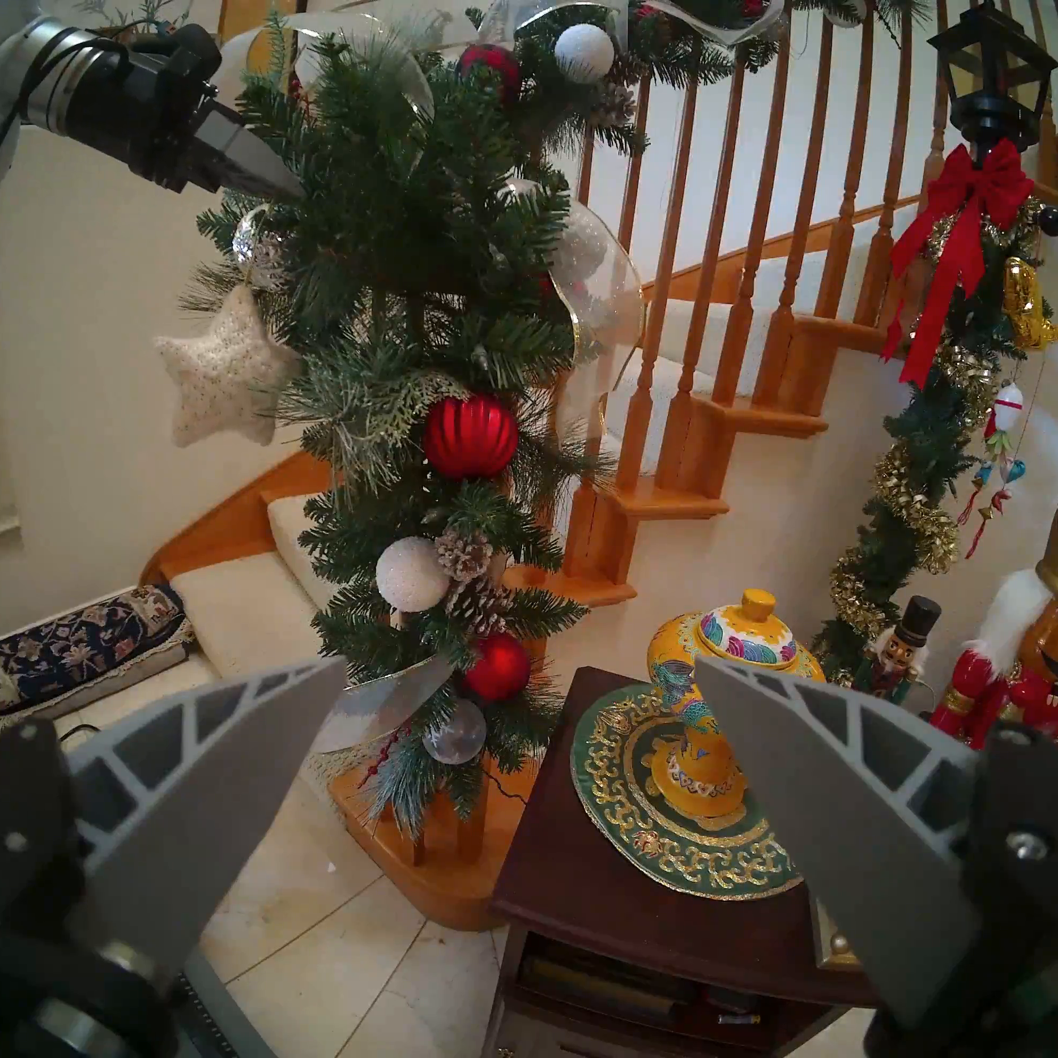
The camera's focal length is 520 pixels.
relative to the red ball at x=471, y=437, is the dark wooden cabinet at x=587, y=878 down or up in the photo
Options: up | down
down
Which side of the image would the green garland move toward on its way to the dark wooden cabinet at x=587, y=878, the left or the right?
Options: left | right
right
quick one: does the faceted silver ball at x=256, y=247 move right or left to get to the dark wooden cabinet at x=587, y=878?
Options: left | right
right
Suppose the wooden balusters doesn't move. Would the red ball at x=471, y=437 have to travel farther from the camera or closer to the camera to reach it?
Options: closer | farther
farther
